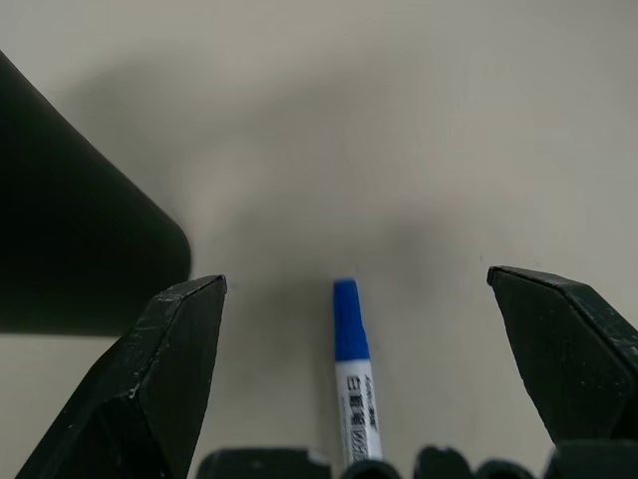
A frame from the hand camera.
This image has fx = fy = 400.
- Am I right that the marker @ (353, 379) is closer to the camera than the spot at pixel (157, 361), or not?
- no
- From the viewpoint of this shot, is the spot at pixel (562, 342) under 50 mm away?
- no
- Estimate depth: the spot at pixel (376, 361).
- 166 mm
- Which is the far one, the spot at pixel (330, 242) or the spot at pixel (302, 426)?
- the spot at pixel (330, 242)
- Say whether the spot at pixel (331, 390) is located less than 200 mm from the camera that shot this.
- yes
